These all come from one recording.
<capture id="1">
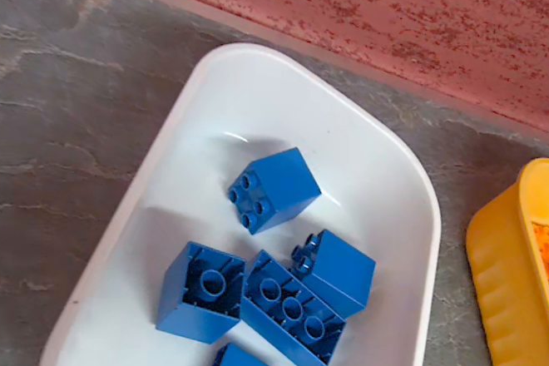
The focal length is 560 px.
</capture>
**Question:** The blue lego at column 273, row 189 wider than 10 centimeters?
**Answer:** No

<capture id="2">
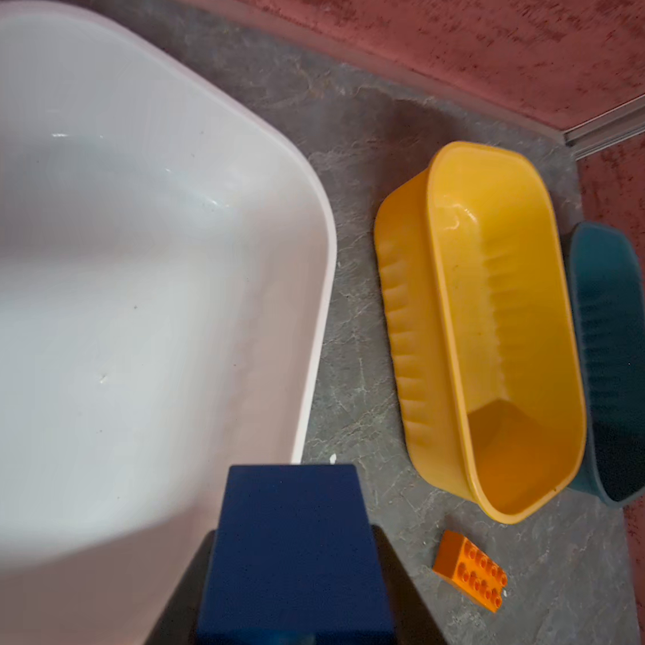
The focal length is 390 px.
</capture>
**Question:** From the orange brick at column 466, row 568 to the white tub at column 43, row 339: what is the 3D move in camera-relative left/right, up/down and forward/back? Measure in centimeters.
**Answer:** Left: 25.0 centimeters, up: 16.7 centimeters, back: 11.6 centimeters

